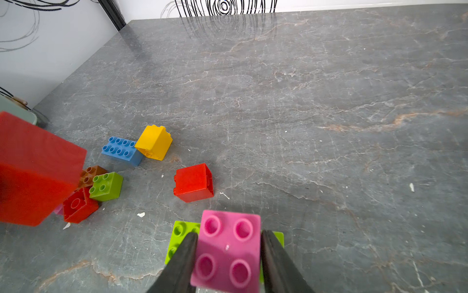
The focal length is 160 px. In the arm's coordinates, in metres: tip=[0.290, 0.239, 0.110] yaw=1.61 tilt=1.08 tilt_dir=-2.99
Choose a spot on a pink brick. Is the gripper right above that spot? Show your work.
Pink brick: pixel (226, 270)
Going straight down, the gripper lands at: (230, 239)
Error right in the picture ≈ 0.001 m
Error up in the picture ≈ -0.013 m
Picture right, in the arm's axes = (cos(yaw), sin(yaw)) = (cos(1.61), sin(1.61)) = (-0.039, 0.999)
Picture up, in the arm's axes = (-sin(yaw), cos(yaw)) = (-0.999, -0.039)
Move = error right × picture right + error up × picture up = 0.001 × (-0.039, 0.999) + (-0.013) × (-0.999, -0.039) = (0.013, 0.002) m
Goal = tip + move = (0.290, 0.239) + (0.013, 0.002) = (0.303, 0.241) m
Distance to move = √(0.013² + 0.002²) = 0.013 m
Lined up (within 0.02 m)? 0.013 < 0.02, so yes
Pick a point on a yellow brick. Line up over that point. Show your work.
Yellow brick: pixel (155, 141)
Going straight down, the gripper lands at: (230, 239)
Error right in the picture ≈ -0.127 m
Error up in the picture ≈ 0.130 m
Picture right, in the arm's axes = (cos(yaw), sin(yaw)) = (cos(1.61), sin(1.61)) = (-0.039, 0.999)
Picture up, in the arm's axes = (-sin(yaw), cos(yaw)) = (-0.999, -0.039)
Move = error right × picture right + error up × picture up = -0.127 × (-0.039, 0.999) + 0.130 × (-0.999, -0.039) = (-0.125, -0.132) m
Goal = tip + move = (0.290, 0.239) + (-0.125, -0.132) = (0.165, 0.107) m
Distance to move = √((-0.125)² + (-0.132)²) = 0.182 m
Lined up already (within 0.02 m)? 0.182 ≥ 0.02, so no
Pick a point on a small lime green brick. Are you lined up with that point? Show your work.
Small lime green brick: pixel (104, 190)
Going straight down, the gripper lands at: (230, 239)
Error right in the picture ≈ -0.194 m
Error up in the picture ≈ 0.069 m
Picture right, in the arm's axes = (cos(yaw), sin(yaw)) = (cos(1.61), sin(1.61)) = (-0.039, 0.999)
Picture up, in the arm's axes = (-sin(yaw), cos(yaw)) = (-0.999, -0.039)
Move = error right × picture right + error up × picture up = -0.194 × (-0.039, 0.999) + 0.069 × (-0.999, -0.039) = (-0.061, -0.196) m
Goal = tip + move = (0.290, 0.239) + (-0.061, -0.196) = (0.229, 0.043) m
Distance to move = √((-0.061)² + (-0.196)²) = 0.205 m
Lined up (within 0.02 m)? 0.205 ≥ 0.02, so no
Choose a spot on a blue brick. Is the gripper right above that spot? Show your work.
Blue brick: pixel (119, 149)
Going straight down, the gripper lands at: (230, 239)
Error right in the picture ≈ -0.193 m
Error up in the picture ≈ 0.130 m
Picture right, in the arm's axes = (cos(yaw), sin(yaw)) = (cos(1.61), sin(1.61)) = (-0.039, 0.999)
Picture up, in the arm's axes = (-sin(yaw), cos(yaw)) = (-0.999, -0.039)
Move = error right × picture right + error up × picture up = -0.193 × (-0.039, 0.999) + 0.130 × (-0.999, -0.039) = (-0.122, -0.198) m
Goal = tip + move = (0.290, 0.239) + (-0.122, -0.198) = (0.168, 0.041) m
Distance to move = √((-0.122)² + (-0.198)²) = 0.233 m
Lined up (within 0.02 m)? 0.233 ≥ 0.02, so no
